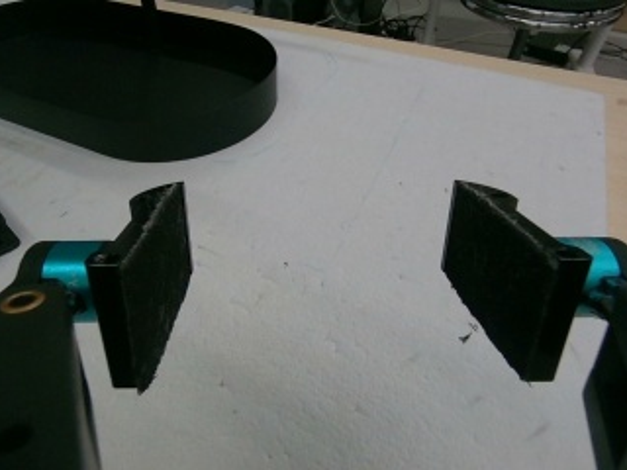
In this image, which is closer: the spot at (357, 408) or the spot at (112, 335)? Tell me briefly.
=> The spot at (112, 335), it seems.
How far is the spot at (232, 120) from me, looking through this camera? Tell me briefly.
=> 26.3 cm from the camera.
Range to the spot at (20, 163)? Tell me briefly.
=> Depth: 25.8 cm.
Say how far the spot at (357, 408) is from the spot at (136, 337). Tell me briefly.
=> ~10.9 cm
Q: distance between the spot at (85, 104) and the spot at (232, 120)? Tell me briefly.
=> Roughly 13.2 cm.
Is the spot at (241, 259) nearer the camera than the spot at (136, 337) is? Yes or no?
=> no
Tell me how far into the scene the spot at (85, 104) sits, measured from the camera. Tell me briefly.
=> It's 30.8 cm away.
